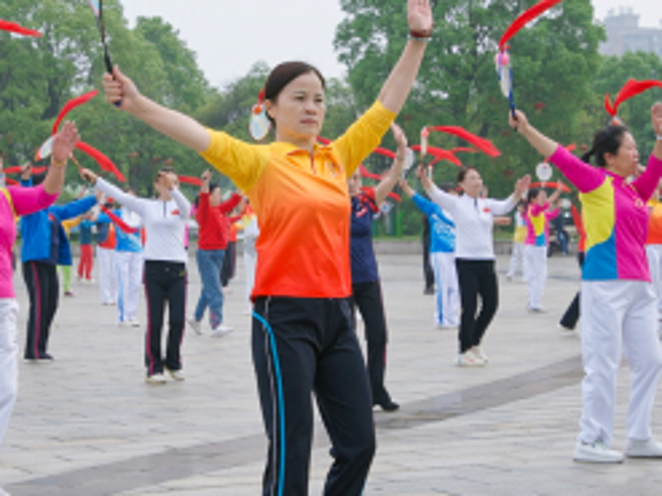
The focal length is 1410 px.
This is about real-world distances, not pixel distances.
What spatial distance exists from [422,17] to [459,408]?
6227 millimetres

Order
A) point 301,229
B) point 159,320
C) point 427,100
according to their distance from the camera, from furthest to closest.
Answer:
point 427,100 → point 159,320 → point 301,229

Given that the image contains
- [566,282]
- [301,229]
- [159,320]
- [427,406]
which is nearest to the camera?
[301,229]

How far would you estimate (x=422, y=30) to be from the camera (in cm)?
538

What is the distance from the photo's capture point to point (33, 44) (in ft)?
197

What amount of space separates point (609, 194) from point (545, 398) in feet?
11.3

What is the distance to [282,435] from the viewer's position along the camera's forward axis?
504 centimetres

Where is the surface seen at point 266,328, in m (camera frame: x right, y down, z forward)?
(-0.23, 0.29, 5.06)

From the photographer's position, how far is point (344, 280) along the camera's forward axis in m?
5.21

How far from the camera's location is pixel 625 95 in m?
9.38

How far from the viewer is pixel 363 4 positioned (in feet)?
197

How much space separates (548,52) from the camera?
57.9m

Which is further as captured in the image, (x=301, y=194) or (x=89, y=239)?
(x=89, y=239)

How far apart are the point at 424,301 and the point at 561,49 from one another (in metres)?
33.4

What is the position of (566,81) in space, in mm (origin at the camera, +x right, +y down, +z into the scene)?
(9757, -6892, 58593)

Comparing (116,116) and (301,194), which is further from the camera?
(116,116)

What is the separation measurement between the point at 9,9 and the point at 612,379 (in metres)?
55.6

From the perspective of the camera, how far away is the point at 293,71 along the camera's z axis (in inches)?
206

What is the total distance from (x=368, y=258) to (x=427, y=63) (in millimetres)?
47778

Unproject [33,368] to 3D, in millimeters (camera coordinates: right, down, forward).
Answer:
(-3157, 1278, 14819)

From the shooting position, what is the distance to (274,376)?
5050 millimetres

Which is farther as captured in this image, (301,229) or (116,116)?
(116,116)

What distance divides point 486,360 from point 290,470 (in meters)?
10.0
